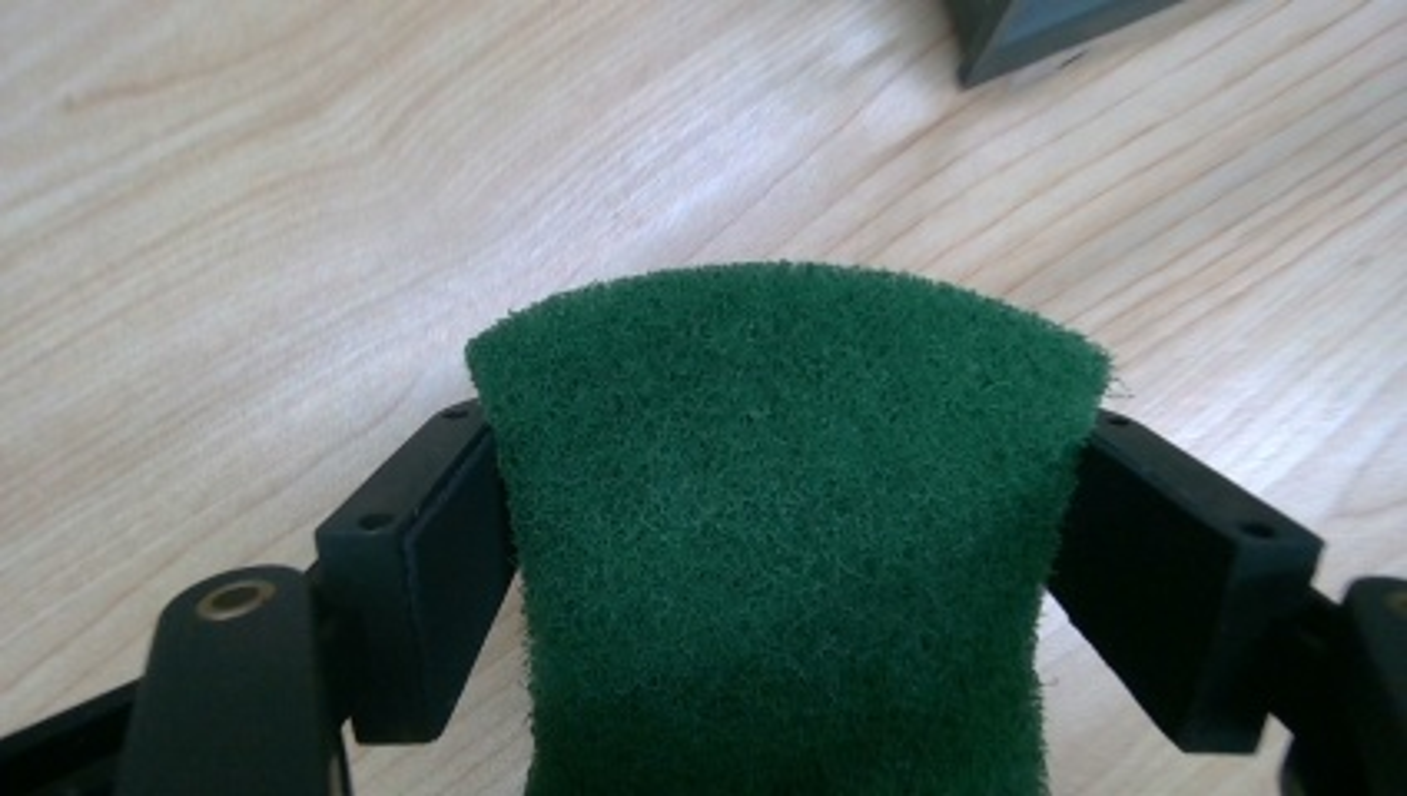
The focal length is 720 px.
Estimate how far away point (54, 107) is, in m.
0.16
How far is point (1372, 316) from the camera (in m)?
0.15
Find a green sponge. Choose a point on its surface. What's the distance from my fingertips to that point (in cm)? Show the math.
Where the fingertips would meet: pixel (765, 446), depth ≈ 11.4 cm
Green sponge: pixel (788, 429), depth ≈ 7.8 cm
Forward = object depth - fingertip depth = 7.8 - 11.4 = -3.6 cm
Right of the fingertips ≈ 0.0 cm
Down from the fingertips ≈ -0.4 cm
Straight-line distance = √(forward² + right² + down²) = √((-3.6)² + 0.0² + (-0.4)²) = 3.6 cm
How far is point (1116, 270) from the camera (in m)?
0.15
